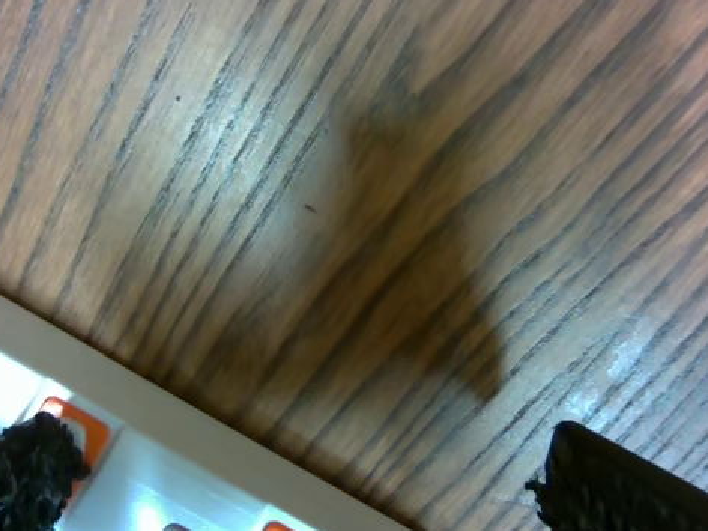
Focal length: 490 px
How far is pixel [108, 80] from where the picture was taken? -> 3.9 inches
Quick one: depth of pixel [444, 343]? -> 4.4 inches
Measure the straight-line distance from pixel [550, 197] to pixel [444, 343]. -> 1.5 inches
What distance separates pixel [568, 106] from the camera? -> 3.9 inches
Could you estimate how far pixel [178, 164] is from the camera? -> 4.0 inches
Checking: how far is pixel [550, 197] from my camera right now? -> 4.1 inches
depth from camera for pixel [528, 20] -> 3.8 inches
